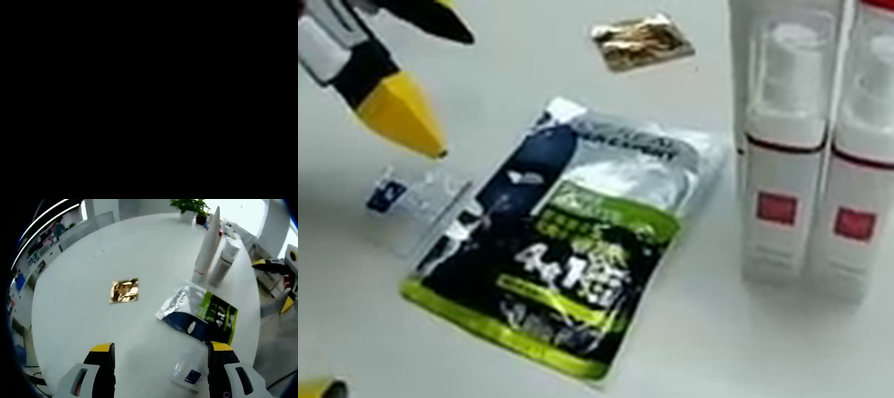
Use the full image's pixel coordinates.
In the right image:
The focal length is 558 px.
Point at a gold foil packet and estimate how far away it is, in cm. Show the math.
Pixel: (644, 43)
Endpoints: (597, 51), (683, 34)
Apparent size = √((683 - 597)² + (51 - 34)²) = 88 px
True size ≈ 6.6 cm
Depth = focal length × true size / apparent size = 558 × 6.6 / 88 = 41.8 cm
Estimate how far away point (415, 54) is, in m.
0.44
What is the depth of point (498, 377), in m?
0.21
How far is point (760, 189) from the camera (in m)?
0.20
